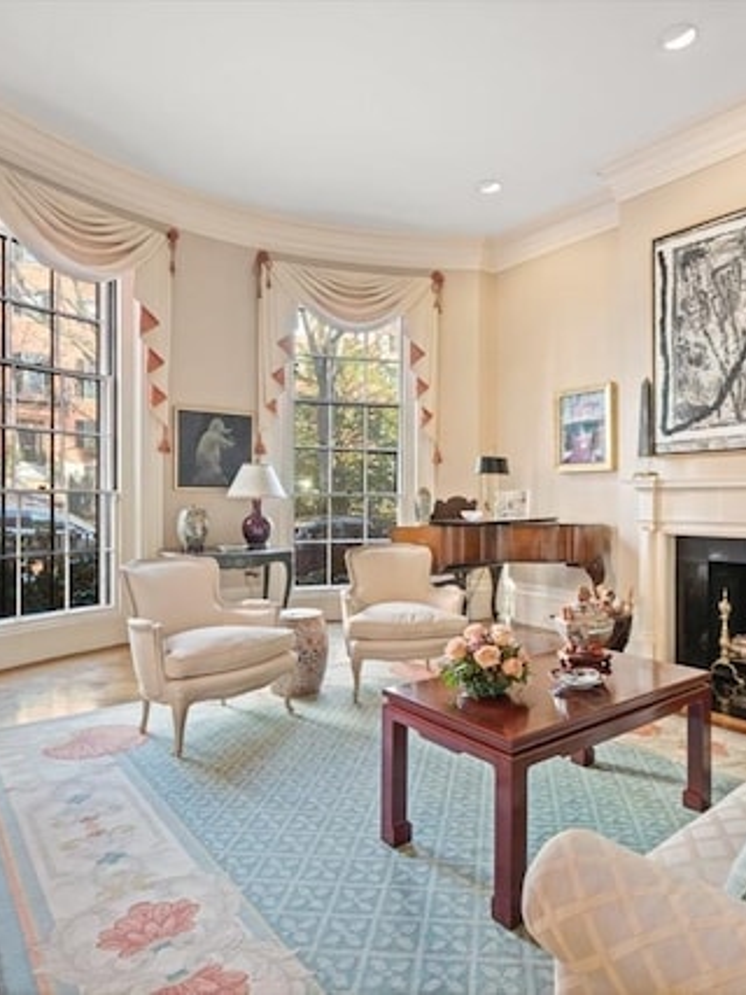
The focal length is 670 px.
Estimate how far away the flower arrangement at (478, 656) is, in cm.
240.0
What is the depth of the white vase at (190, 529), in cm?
511.3
